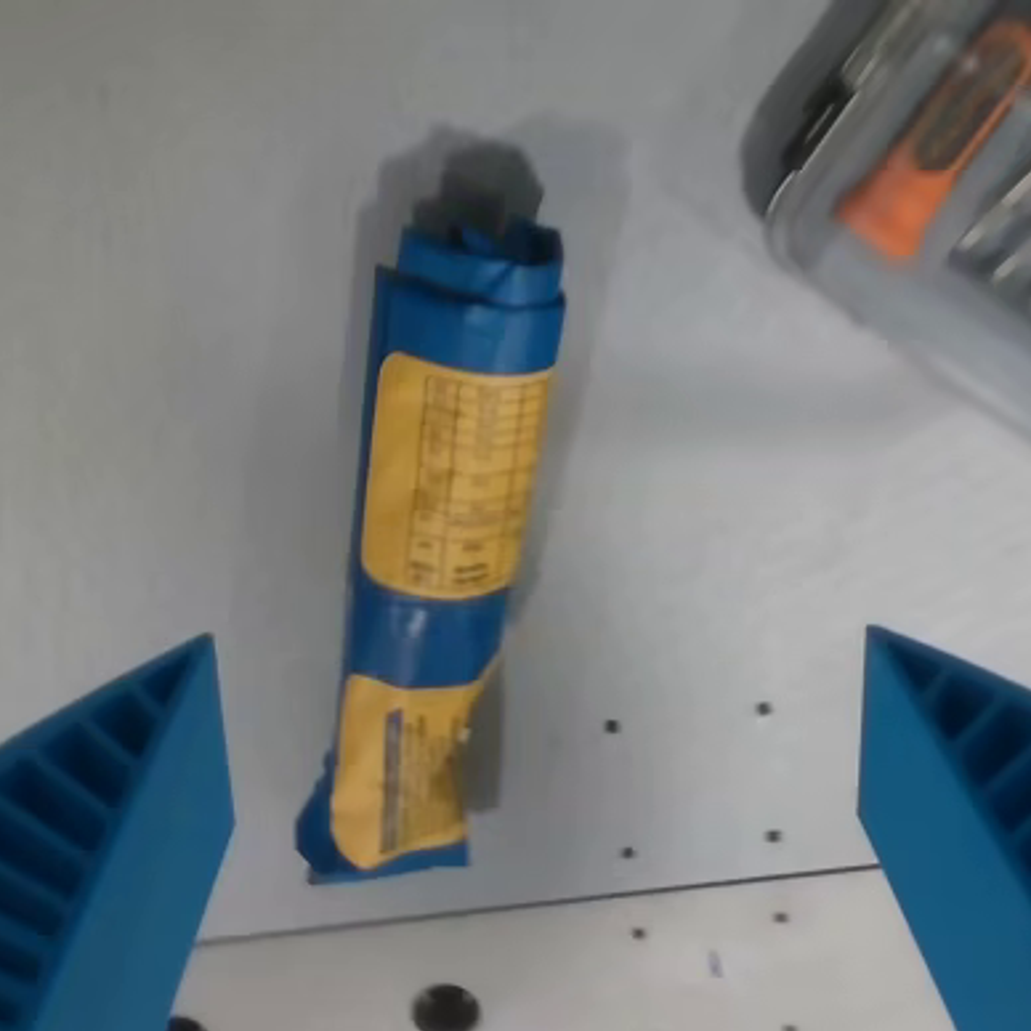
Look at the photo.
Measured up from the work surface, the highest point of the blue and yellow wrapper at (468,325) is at 3.4 centimeters.
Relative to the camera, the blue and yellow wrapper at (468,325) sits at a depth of 30.3 centimeters.
